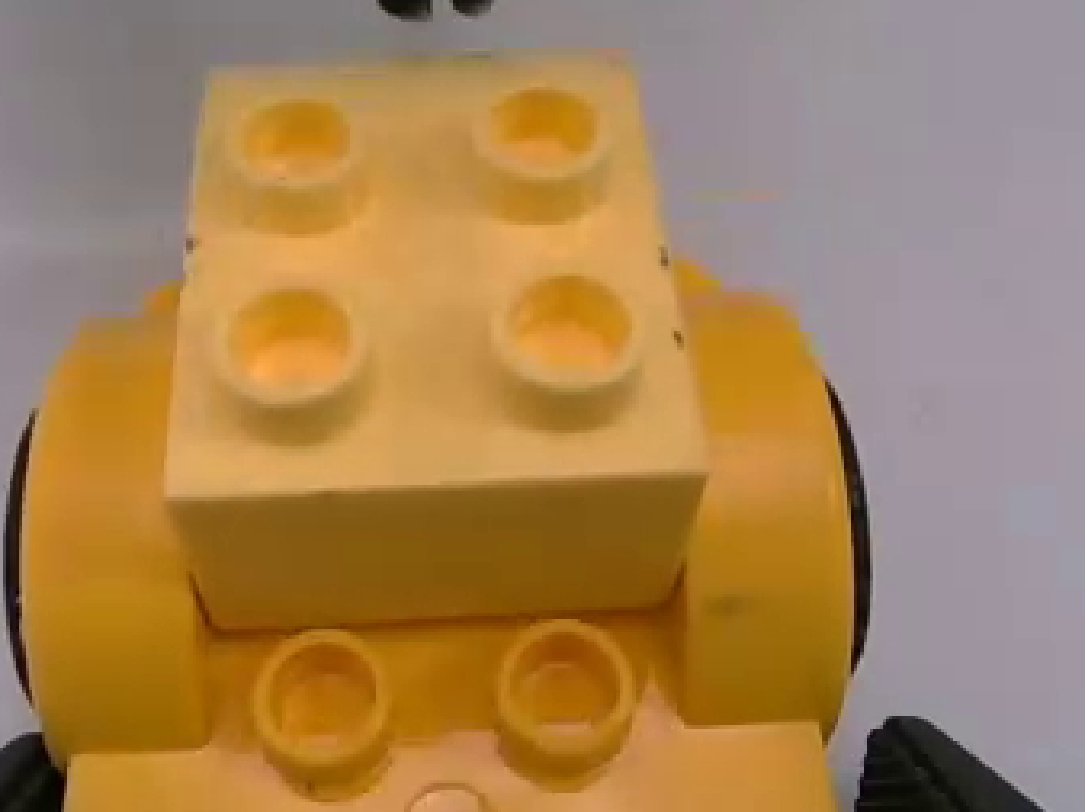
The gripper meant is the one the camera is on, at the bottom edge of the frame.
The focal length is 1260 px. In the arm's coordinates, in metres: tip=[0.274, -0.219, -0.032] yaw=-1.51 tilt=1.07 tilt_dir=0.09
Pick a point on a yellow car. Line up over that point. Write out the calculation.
Yellow car: at (447, 762)
Spot straight below the gripper: (473, 797)
Error right in the image ≈ -0.001 m
Error up in the image ≈ -0.002 m
Image right, in the arm's axes = (cos(yaw), sin(yaw)) = (cos(-1.51), sin(-1.51)) = (0.061, -0.998)
Image up, in the arm's axes = (-sin(yaw), cos(yaw)) = (0.998, 0.061)
Move = error right × image right + error up × image up = -0.001 × (0.061, -0.998) + (-0.002) × (0.998, 0.061) = (-0.002, 0.001) m
Goal = tip + move = (0.274, -0.219) + (-0.002, 0.001) = (0.272, -0.218) m
Distance to move = √((-0.002)² + 0.001²) = 0.002 m
Lined up before moving (within 0.02 m)? 0.002 < 0.02, so yes
